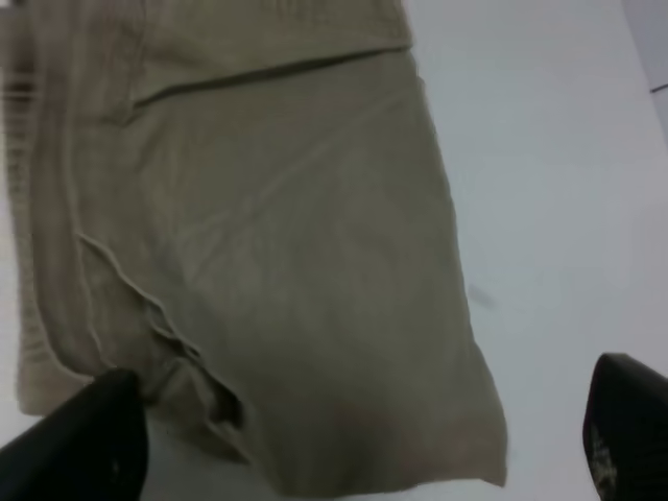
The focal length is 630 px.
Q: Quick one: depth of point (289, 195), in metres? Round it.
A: It's roughly 0.32 metres from the lens.
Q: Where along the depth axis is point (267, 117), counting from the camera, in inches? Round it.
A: That's 13 inches.
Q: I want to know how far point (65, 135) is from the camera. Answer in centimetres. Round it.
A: 26 centimetres from the camera.
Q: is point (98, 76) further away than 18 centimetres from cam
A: yes
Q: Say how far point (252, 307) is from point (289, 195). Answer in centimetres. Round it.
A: roughly 6 centimetres
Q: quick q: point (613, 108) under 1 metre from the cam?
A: yes
